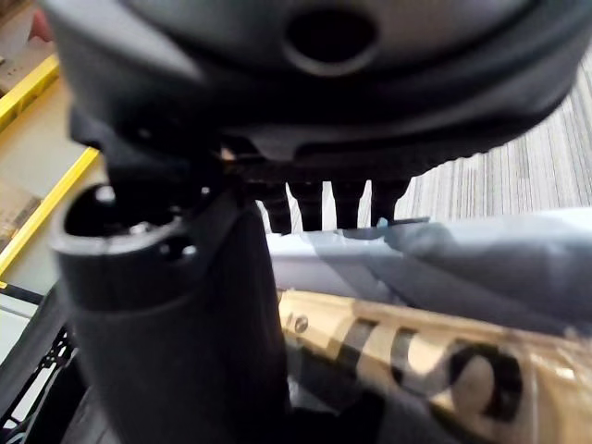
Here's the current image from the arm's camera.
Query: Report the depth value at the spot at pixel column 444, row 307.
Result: Approximately 3.9 in
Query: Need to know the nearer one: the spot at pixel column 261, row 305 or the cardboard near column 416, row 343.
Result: The spot at pixel column 261, row 305
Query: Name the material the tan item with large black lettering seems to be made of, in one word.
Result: Cardboard
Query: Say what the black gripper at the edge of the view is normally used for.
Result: Grasping and holding objects
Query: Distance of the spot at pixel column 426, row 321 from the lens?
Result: Approximately 3.6 in
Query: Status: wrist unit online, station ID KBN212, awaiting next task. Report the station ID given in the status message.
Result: KBN212
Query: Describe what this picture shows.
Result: A blurry close-up shows black gripper parts in front of a white item and a tan surface with bold black lettering, with yellow strips at the left and a grey striped surface behind.
